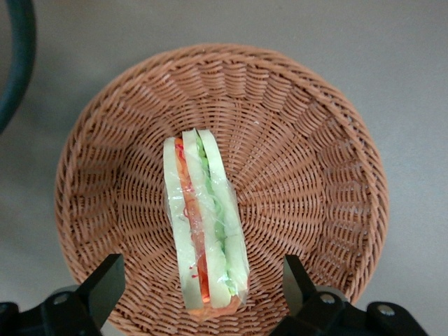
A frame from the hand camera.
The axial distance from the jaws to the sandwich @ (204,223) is 3.5 centimeters.
